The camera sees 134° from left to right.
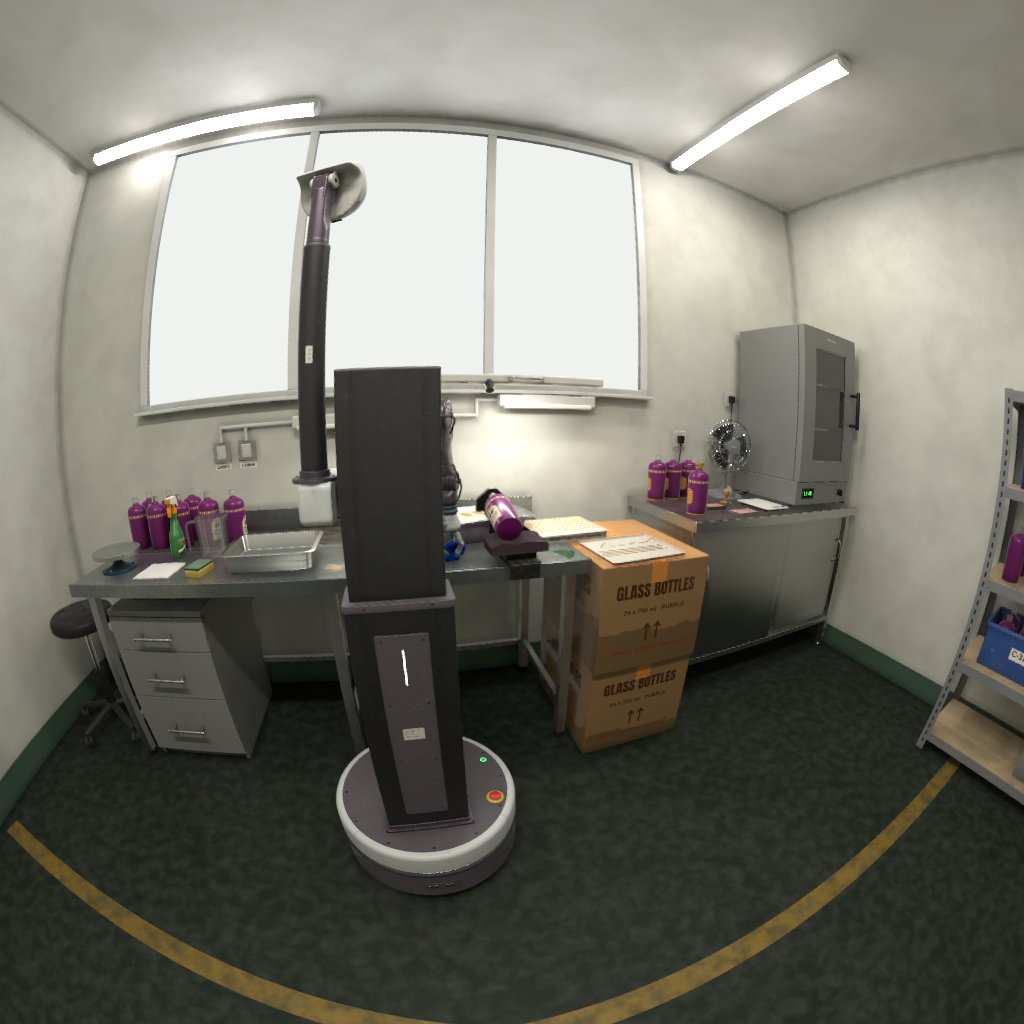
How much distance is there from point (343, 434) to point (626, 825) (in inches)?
54.46

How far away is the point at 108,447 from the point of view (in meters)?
1.387

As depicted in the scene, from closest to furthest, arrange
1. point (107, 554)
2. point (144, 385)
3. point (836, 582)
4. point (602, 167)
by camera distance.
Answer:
point (107, 554), point (144, 385), point (602, 167), point (836, 582)

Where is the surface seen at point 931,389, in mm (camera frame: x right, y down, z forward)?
(2028, -592, 1365)

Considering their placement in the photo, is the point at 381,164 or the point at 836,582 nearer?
the point at 381,164

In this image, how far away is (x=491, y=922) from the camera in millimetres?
796

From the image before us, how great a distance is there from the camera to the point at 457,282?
1669 millimetres

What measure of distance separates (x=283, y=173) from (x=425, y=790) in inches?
92.01

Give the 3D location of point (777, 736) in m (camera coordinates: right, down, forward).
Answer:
(1.115, 0.943, 1.437)

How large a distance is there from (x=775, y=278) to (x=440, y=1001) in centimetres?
347.6

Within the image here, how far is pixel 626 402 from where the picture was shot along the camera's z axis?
1.991 meters

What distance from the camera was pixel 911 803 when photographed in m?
0.865

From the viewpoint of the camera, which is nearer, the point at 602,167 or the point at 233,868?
the point at 233,868

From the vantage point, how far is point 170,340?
138.2cm

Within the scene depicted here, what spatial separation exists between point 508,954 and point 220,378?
2206mm

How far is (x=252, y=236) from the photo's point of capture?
4.527 ft

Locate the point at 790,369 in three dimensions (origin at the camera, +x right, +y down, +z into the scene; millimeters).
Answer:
(1344, -688, 1743)

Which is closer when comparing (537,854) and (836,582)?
(537,854)

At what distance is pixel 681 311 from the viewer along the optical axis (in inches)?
77.30

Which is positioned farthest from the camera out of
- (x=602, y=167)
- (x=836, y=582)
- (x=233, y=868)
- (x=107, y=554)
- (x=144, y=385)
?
(x=836, y=582)

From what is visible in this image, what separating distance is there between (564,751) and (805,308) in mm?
2761

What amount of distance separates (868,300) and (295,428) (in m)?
2.916

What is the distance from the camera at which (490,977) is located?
0.625 meters
